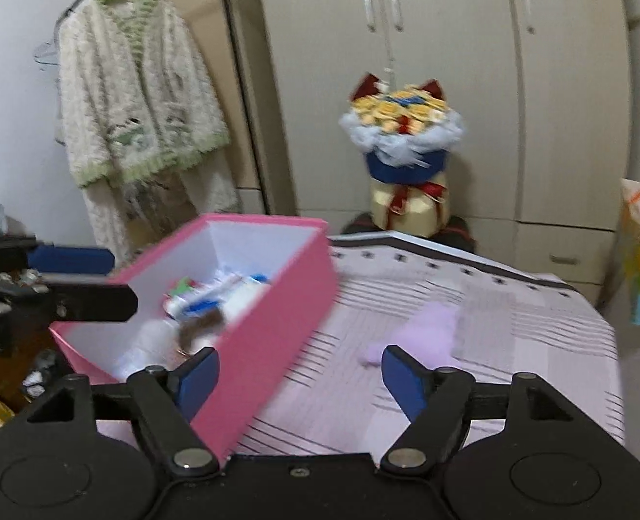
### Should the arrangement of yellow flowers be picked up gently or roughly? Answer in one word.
Gently

### Taking depth into account, what's the distance between pixel (476,189) and pixel (358,164), in centimeters? Answer in a sentence.
The real-world distance between pixel (476,189) and pixel (358,164) is approximately 35.3 centimeters.

### Which one is less deep in the scene, the round bouquet @ (401,129) or the knitted cream cardigan @ (134,95)? Answer in a sentence.
For the round bouquet @ (401,129) versus the knitted cream cardigan @ (134,95), closer to the camera is the round bouquet.

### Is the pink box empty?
No, it has items inside

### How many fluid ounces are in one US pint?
16 fluid ounces

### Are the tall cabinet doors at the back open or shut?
Shut

### depth of the point @ (202,323)
Report lengths in centimeters. Answer in a sentence.
The picture puts the point @ (202,323) at a depth of 36.6 centimeters.

